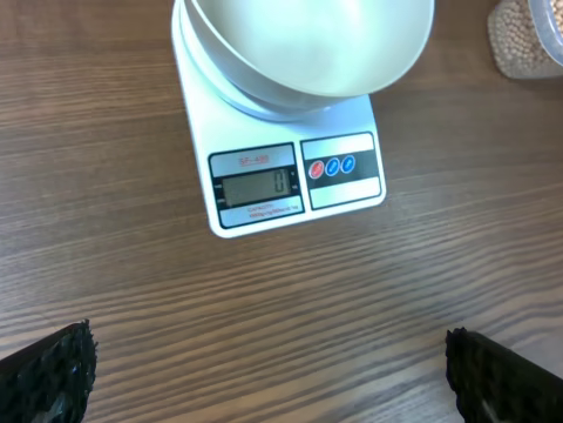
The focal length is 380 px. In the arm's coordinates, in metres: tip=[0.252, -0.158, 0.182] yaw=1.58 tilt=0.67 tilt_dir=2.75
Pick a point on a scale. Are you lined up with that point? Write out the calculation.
Scale: pixel (291, 166)
Where the gripper would land, going straight down: (198, 296)
Gap right in the image ≈ 0.064 m
Gap up in the image ≈ 0.098 m
Image right, in the arm's axes = (cos(yaw), sin(yaw)) = (cos(1.58), sin(1.58)) = (-0.009, 1.000)
Image up, in the arm's axes = (-sin(yaw), cos(yaw)) = (-1.000, -0.009)
Move = gap right × image right + gap up × image up = 0.064 × (-0.009, 1.000) + 0.098 × (-1.000, -0.009) = (-0.099, 0.063) m
New position = tip + move = (0.252, -0.158) + (-0.099, 0.063) = (0.153, -0.095) m
Length of the move = √((-0.099)² + 0.063²) = 0.117 m
Lined up (within 0.02 m)? 0.117 ≥ 0.02, so no
